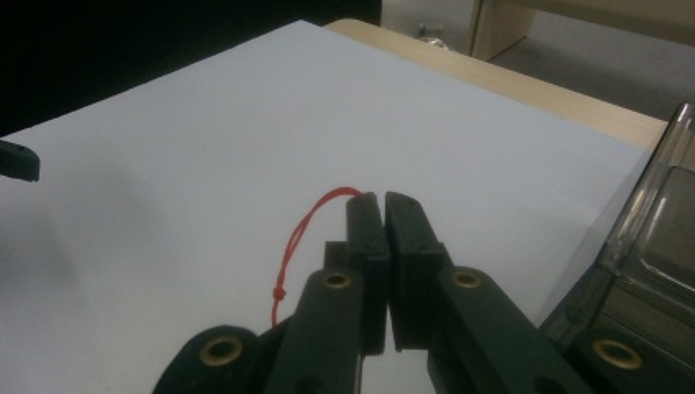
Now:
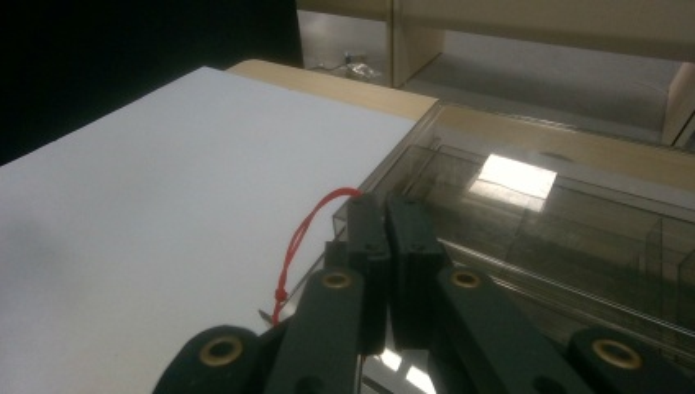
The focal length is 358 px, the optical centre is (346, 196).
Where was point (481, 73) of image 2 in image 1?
[569, 64]
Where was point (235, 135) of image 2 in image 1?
[341, 103]
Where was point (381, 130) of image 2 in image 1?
[516, 122]
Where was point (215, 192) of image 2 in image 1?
[321, 168]
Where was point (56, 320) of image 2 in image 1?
[148, 294]
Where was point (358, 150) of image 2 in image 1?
[490, 142]
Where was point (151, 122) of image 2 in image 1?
[246, 74]
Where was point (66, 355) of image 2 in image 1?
[159, 339]
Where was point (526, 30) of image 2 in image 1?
[645, 20]
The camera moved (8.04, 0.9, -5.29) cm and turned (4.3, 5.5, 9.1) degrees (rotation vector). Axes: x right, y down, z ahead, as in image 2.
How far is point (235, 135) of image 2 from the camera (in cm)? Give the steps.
In image 1: (341, 103)
Lens distortion: small
Without the rotation = (341, 103) rotated by (-4.3, -5.5, -9.1) degrees = (295, 135)
Parallax in x = 295 - 235 = 60 px
Pixels from centre = 295 - 346 = -51 px
Depth = (focal length × move right - pixels from centre × move ahead) / parallax = (358 × 8.04 - (-51) × (-5.29)) / 60 = (2878.32 - 269.79) / 60 = 2608.53 / 60 = 43.5 cm
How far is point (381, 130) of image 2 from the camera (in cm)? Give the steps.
In image 1: (516, 122)
Lens distortion: small
Without the rotation = (516, 122) rotated by (-4.3, -5.5, -9.1) degrees = (463, 130)
Parallax in x = 463 - 381 = 82 px
Pixels from centre = 463 - 346 = 117 px
Depth = (focal length × move right - pixels from centre × move ahead) / parallax = (358 × 8.04 - 117 × (-5.29)) / 82 = (2878.32 - (-618.93)) / 82 = 3497.25 / 82 = 42.6 cm
